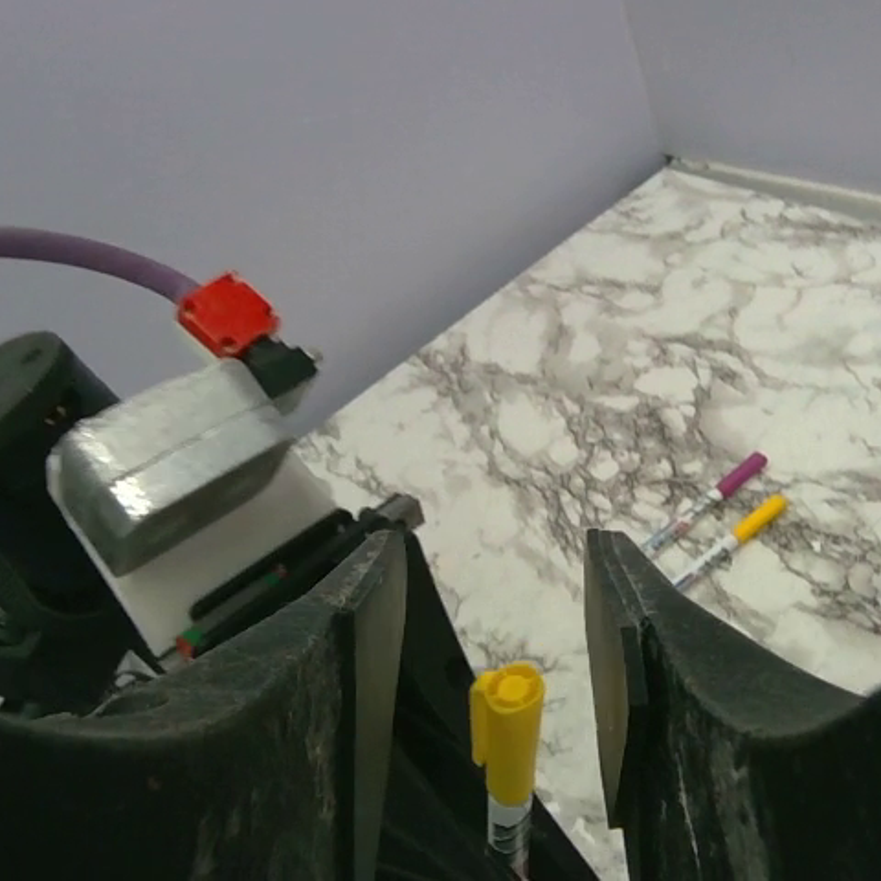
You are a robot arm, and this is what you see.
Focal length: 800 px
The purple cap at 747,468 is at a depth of 55.2 cm.
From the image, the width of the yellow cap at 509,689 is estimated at 1.4 cm.
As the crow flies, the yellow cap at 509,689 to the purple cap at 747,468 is 43.0 cm.
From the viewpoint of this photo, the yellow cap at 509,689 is 15.2 cm away.
